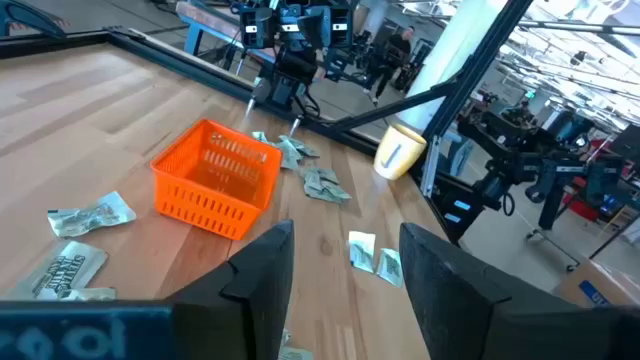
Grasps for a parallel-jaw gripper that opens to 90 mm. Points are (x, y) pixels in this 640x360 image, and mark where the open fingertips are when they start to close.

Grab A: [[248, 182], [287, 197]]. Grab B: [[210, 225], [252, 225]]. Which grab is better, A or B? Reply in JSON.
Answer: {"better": "A", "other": "finger_hits_object"}

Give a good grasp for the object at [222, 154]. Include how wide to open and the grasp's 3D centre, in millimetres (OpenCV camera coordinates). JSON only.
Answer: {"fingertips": [[253, 186], [280, 200]], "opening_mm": 36, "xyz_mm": [-65, 12, 383]}

